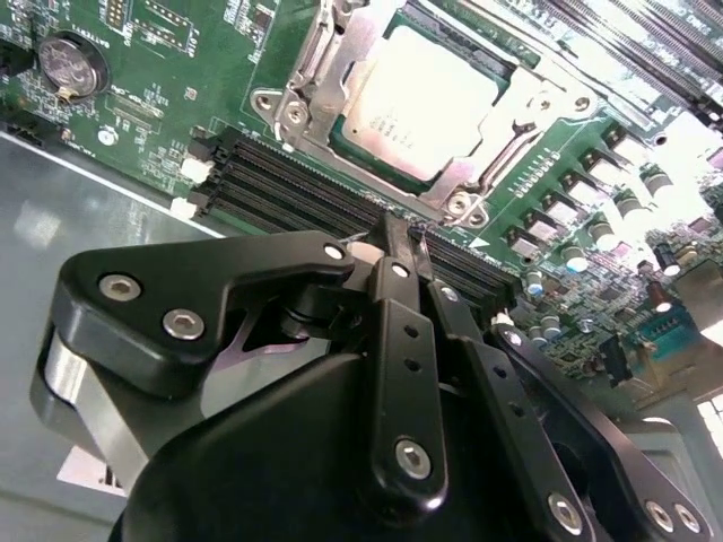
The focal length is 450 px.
(1) Check whether pixel (x=321, y=76) lies at a greater depth than pixel (x=192, y=313).
Solution: yep
(2) How much is the distance from the coin battery at (x=70, y=62) to the cpu cover at (x=320, y=104) (cm)?
Solution: 9.0 centimetres
(3) What depth does the camera see the cpu cover at (x=320, y=104) at (cm)?
Solution: 15.2 centimetres
(4) Tell me how far into the scene the coin battery at (x=70, y=62) sits, measured from the camera. I need it in cm.
Solution: 15.5 centimetres
(5) Depth to pixel (x=375, y=429), please. I need it in cm.
Solution: 6.5 centimetres
